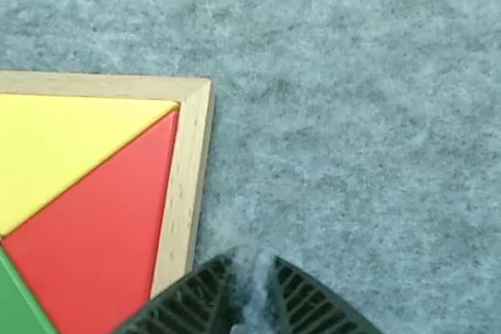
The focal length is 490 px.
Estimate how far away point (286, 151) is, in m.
0.17
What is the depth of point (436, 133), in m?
0.17
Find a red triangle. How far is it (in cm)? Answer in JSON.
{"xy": [84, 254], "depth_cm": 15.0}
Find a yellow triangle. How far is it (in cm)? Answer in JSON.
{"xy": [19, 148], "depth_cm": 16.2}
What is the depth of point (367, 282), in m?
0.15
